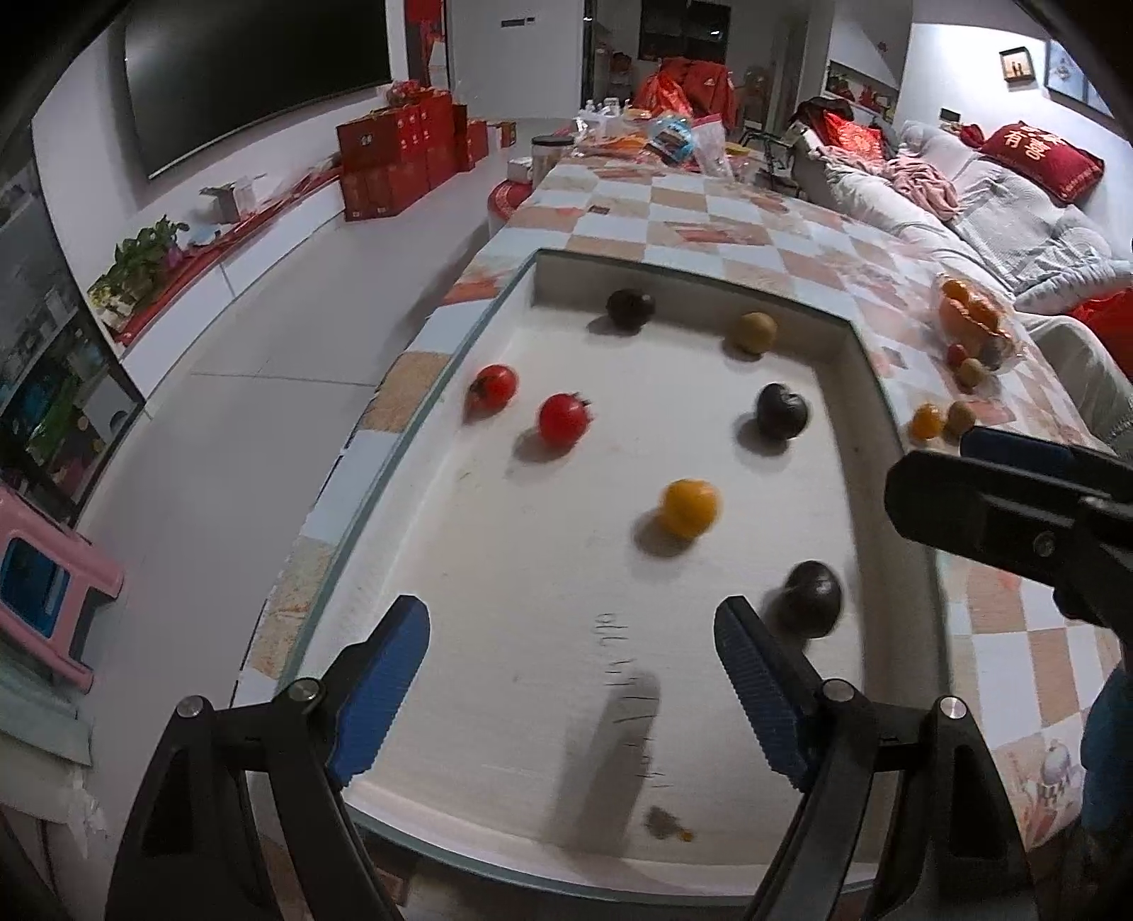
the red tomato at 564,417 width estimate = 2.2 centimetres
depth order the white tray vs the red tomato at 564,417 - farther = The red tomato
